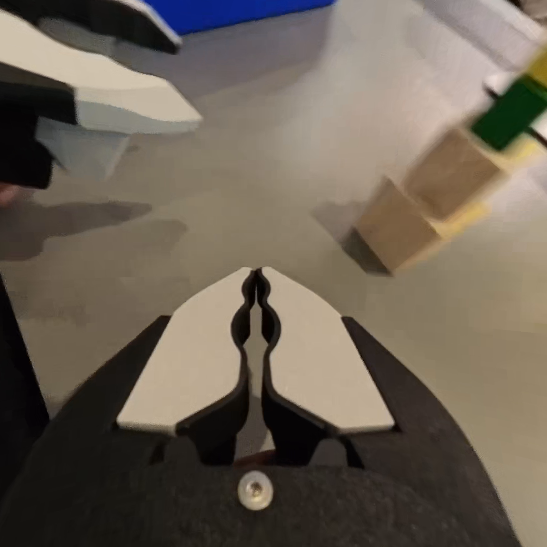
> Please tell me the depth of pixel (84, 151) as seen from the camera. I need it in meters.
0.134
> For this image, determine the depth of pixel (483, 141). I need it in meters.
0.157
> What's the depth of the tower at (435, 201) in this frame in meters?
0.181
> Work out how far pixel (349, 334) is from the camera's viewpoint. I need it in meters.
0.088
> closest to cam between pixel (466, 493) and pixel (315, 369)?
pixel (466, 493)
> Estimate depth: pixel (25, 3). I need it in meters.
0.125
